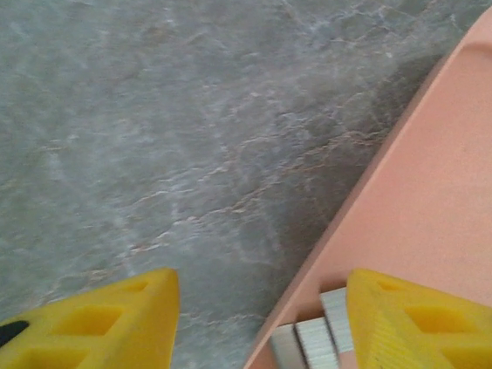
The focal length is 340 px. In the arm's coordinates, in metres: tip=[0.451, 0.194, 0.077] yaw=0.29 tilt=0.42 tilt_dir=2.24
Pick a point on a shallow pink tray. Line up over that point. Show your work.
Shallow pink tray: at (439, 215)
Where the gripper would land: (283, 229)
Error right in the image ≈ 0.064 m
Error up in the image ≈ 0.008 m
Image right, in the arm's axes = (cos(yaw), sin(yaw)) = (cos(0.29), sin(0.29)) = (0.958, 0.286)
Image up, in the arm's axes = (-sin(yaw), cos(yaw)) = (-0.286, 0.958)
Move = error right × image right + error up × image up = 0.064 × (0.958, 0.286) + 0.008 × (-0.286, 0.958) = (0.059, 0.026) m
New position = tip + move = (0.451, 0.194) + (0.059, 0.026) = (0.510, 0.220) m
Distance to move = √(0.059² + 0.026²) = 0.064 m
Lined up already (within 0.02 m)? 0.064 ≥ 0.02, so no
